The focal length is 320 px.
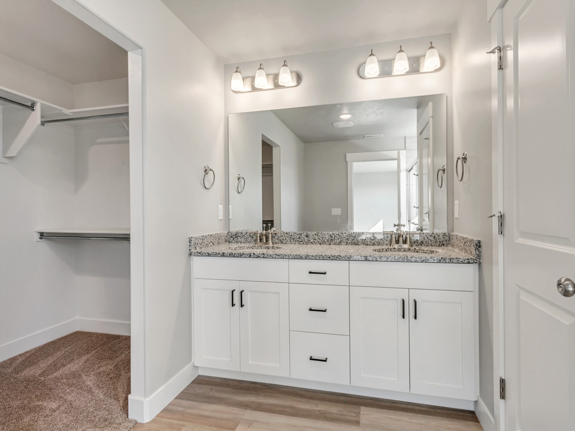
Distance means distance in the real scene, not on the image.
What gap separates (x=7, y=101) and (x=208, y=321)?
2.01 metres

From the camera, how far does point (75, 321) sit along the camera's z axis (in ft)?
9.89

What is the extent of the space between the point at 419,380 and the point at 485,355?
1.23ft

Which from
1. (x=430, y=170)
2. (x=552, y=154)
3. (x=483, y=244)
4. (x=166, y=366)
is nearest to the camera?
(x=552, y=154)

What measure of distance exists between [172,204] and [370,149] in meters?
1.46

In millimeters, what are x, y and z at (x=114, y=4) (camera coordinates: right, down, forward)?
(-822, -1004, 1534)

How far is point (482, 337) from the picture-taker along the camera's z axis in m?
1.65

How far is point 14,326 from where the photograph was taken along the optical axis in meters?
2.50

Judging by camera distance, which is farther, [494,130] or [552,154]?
[494,130]

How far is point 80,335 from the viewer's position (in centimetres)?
292

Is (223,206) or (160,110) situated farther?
(223,206)

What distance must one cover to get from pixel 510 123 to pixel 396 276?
0.93 m

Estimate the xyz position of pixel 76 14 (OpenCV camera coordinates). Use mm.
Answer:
(-916, -872, 1402)

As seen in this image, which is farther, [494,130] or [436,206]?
[436,206]

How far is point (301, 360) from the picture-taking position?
1942 mm

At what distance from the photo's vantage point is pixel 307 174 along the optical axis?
251 cm

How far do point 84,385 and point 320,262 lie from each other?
170cm

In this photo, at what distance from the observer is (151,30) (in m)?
1.78

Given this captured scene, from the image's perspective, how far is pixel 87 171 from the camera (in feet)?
9.78

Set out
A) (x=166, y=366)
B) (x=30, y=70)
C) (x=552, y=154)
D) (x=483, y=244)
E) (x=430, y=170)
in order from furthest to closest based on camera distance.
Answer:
(x=30, y=70) → (x=430, y=170) → (x=166, y=366) → (x=483, y=244) → (x=552, y=154)

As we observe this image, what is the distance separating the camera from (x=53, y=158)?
2811 mm

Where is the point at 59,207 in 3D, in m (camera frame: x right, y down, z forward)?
(-2.02, -0.07, 2.87)

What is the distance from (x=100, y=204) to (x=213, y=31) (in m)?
1.85
